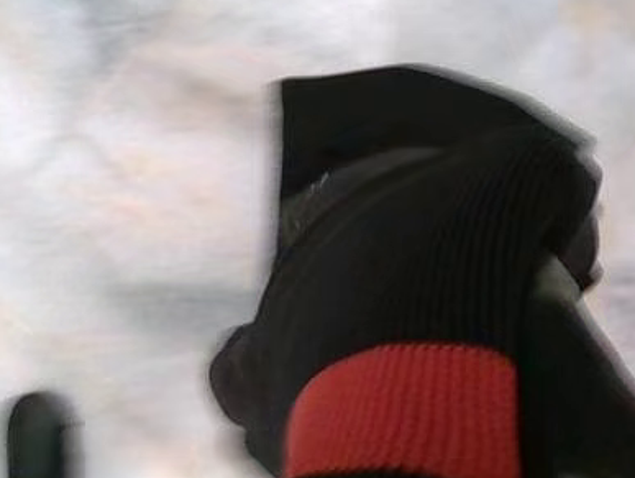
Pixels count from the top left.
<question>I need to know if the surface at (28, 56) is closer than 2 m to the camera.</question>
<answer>yes</answer>
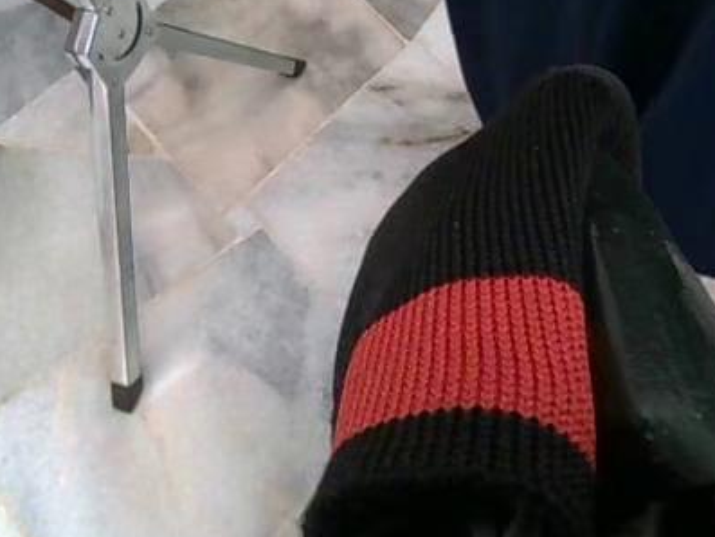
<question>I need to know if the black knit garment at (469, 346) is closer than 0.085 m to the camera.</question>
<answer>yes</answer>
